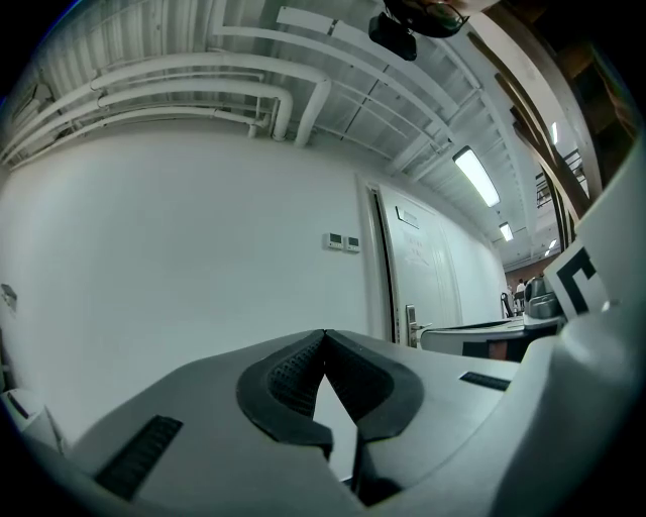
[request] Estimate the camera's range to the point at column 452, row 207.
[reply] 2053 mm
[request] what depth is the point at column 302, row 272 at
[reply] 714 mm
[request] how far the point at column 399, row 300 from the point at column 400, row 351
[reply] 866 mm
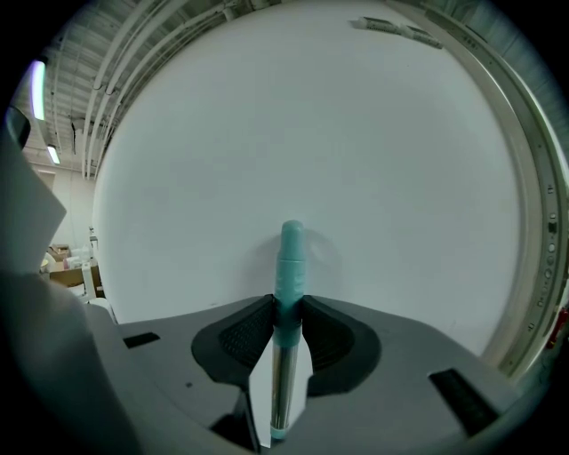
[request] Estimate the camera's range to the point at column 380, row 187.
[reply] 98 mm
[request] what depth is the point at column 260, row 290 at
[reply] 119 mm
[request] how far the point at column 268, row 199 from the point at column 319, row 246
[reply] 62 mm
